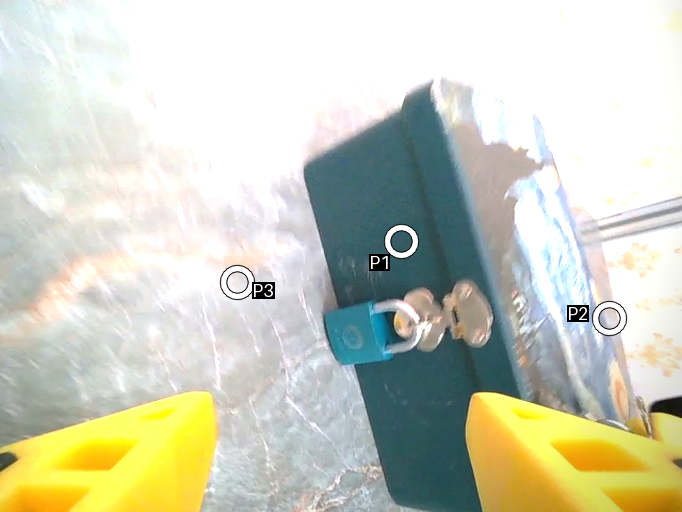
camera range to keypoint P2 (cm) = 54.5
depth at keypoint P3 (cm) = 15.7
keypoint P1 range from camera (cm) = 16.4
